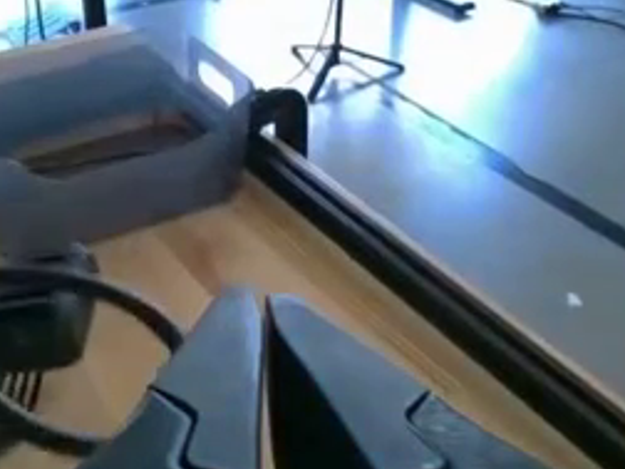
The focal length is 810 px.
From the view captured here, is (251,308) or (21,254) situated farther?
(21,254)

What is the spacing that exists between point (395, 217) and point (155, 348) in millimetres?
1643

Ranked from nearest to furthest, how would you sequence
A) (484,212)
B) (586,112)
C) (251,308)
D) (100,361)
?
(251,308)
(100,361)
(484,212)
(586,112)

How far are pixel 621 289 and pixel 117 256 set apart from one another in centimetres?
158.0

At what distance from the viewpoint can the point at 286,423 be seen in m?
0.087

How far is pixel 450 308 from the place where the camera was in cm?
47.1

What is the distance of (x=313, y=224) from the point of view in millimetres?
552

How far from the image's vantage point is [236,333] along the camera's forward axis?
0.088m

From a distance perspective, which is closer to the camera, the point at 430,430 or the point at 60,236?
the point at 430,430

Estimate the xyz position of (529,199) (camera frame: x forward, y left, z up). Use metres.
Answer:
(2.158, -0.545, 0.093)

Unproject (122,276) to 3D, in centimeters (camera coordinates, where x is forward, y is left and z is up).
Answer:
(49.7, 11.9, -2.6)

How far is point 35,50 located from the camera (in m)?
0.650

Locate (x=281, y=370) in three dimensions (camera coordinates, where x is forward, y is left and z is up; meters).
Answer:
(0.086, 0.004, -0.014)

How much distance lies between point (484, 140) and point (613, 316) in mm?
746

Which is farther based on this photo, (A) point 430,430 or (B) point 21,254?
(B) point 21,254

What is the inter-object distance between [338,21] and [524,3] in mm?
901

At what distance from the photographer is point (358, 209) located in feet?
1.770

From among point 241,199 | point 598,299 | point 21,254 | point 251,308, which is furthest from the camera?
point 598,299

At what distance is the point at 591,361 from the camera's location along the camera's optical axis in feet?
5.551

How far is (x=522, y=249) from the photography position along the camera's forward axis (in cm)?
197.6

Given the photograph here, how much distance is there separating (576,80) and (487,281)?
1157mm

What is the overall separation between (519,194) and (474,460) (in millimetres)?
2165

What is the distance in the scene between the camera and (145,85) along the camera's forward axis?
2.209 ft
